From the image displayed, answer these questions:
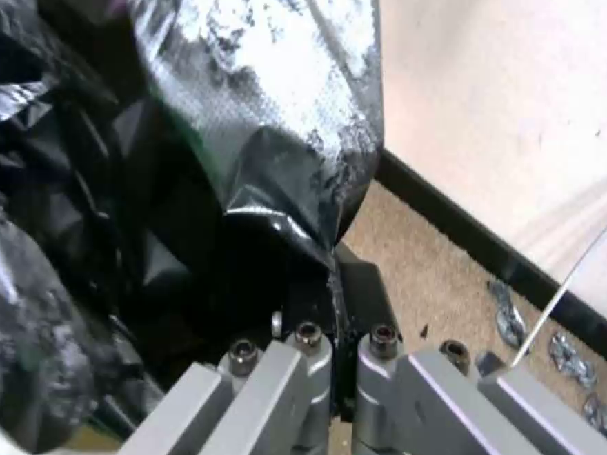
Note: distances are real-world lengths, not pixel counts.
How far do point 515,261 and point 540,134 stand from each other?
0.683ft

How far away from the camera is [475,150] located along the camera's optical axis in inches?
21.04

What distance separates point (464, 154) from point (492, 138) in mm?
49

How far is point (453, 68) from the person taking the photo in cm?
48.5

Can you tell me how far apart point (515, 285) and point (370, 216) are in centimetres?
29.1

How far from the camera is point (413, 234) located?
628 mm

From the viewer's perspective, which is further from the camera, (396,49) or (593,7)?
(396,49)

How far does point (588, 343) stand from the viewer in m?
0.601

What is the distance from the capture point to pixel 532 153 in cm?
48.6

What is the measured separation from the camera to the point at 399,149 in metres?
0.623

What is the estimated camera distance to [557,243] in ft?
1.777

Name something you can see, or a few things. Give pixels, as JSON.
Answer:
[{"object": "bag", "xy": [248, 143]}]

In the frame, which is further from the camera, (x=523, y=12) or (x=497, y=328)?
(x=497, y=328)

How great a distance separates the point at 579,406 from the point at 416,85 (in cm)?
48.2

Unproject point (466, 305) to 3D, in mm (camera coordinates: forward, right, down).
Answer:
(590, 290, 105)

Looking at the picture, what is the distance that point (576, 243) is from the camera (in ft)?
1.717

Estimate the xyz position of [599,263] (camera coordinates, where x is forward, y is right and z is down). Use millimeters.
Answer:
(520, 467, 42)
